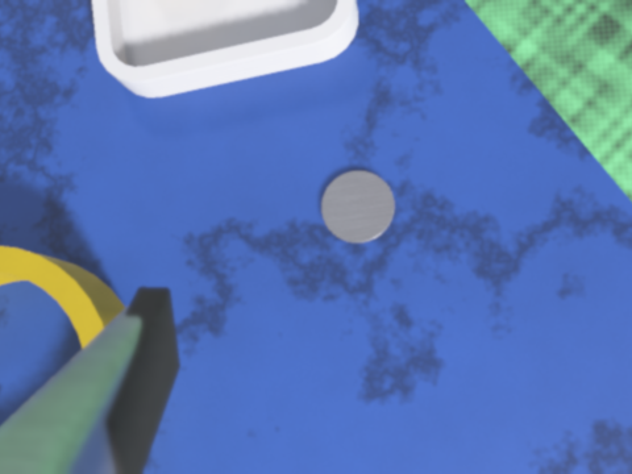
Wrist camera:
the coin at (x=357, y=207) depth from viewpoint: 22.9 cm
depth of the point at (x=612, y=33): 22.9 cm
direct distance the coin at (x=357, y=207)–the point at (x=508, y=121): 6.0 cm
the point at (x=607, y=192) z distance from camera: 21.7 cm
